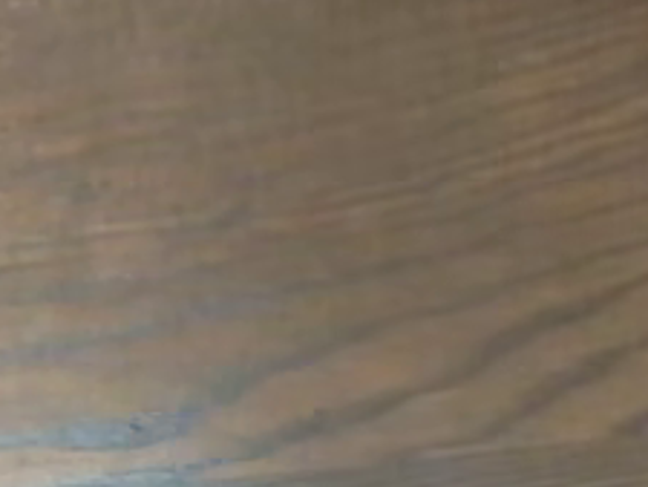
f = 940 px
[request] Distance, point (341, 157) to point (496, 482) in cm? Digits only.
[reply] 12.2
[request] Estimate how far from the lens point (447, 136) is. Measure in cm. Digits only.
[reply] 32.2
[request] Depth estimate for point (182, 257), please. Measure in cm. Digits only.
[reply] 31.7
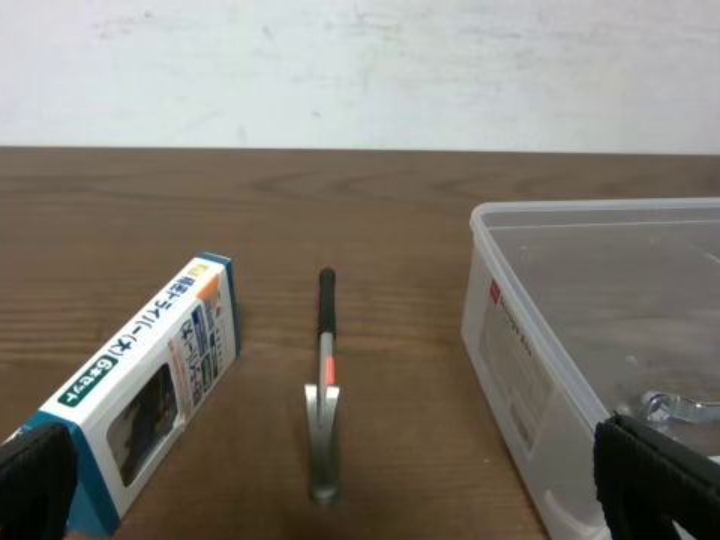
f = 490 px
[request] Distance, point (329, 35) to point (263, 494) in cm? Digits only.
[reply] 46.3
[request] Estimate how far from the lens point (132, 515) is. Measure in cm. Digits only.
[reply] 23.8
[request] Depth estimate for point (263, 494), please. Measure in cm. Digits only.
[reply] 25.2
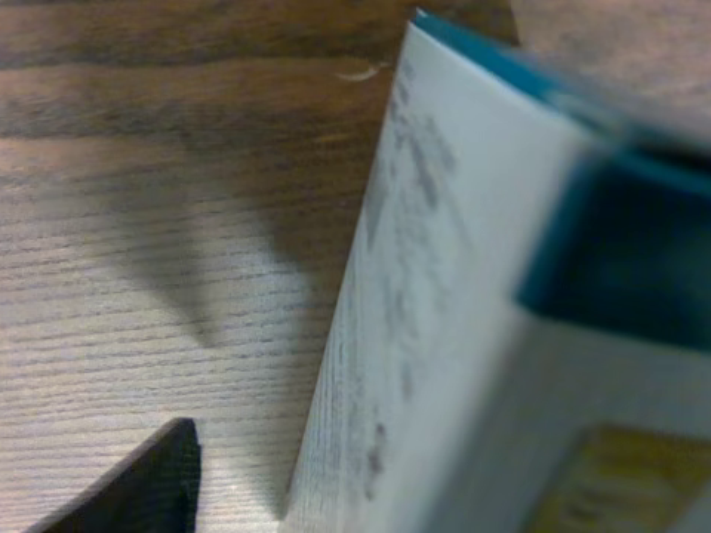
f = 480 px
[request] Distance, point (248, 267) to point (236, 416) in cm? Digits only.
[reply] 4.8
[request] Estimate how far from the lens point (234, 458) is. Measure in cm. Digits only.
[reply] 14.1
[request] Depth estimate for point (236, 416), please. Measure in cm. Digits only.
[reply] 13.3
